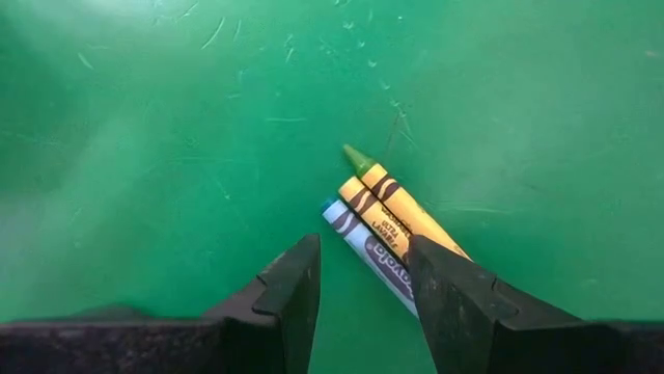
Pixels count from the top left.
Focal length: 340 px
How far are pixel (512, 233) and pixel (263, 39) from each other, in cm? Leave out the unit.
11.6
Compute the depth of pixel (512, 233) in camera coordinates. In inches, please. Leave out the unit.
4.6
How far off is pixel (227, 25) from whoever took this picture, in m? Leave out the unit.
0.132
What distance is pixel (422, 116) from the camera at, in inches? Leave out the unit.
4.8
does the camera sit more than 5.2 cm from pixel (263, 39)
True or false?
true
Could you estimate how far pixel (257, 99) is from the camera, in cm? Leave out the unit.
13.0
